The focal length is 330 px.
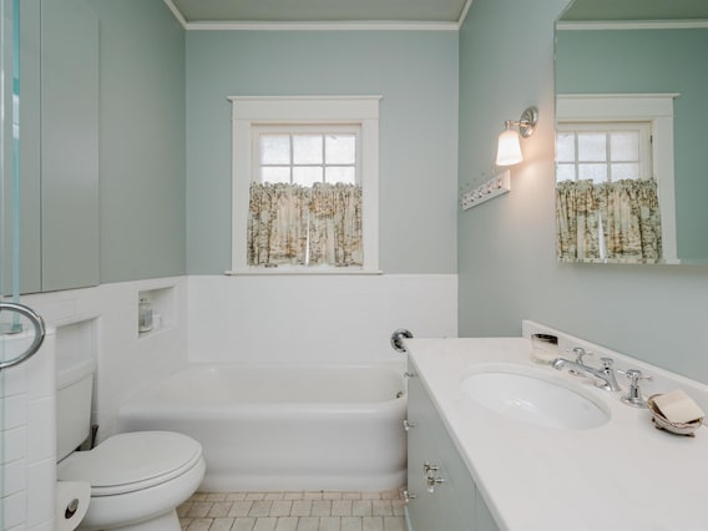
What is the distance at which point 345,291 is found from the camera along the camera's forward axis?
242cm

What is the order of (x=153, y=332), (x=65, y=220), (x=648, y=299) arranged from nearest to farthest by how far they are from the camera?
(x=648, y=299) → (x=65, y=220) → (x=153, y=332)

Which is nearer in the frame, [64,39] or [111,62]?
[64,39]

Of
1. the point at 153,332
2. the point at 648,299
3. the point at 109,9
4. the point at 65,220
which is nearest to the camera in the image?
the point at 648,299

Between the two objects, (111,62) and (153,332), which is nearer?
(111,62)

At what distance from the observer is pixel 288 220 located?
7.93 ft

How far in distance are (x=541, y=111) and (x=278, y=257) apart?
181cm

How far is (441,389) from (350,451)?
3.37 ft

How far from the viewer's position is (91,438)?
1.61 metres

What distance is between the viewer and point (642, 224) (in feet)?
2.78

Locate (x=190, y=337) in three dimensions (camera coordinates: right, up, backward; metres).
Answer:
(-1.19, -0.52, -2.46)

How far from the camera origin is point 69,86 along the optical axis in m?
1.41

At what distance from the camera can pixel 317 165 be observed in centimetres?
250

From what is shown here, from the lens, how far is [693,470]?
52 cm

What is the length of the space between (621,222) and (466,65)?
1.79m

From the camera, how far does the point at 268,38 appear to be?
94.8 inches

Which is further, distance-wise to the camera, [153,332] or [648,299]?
[153,332]

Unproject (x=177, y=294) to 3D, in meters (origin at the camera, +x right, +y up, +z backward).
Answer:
(-1.22, -0.20, -2.34)

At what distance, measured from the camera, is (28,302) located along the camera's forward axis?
1.26 m

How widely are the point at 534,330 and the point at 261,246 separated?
183 centimetres

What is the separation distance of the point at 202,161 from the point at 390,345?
192 cm

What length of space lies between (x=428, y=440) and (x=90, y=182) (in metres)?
1.74

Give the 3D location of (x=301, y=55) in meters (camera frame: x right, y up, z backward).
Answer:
(-0.38, 1.53, -2.41)
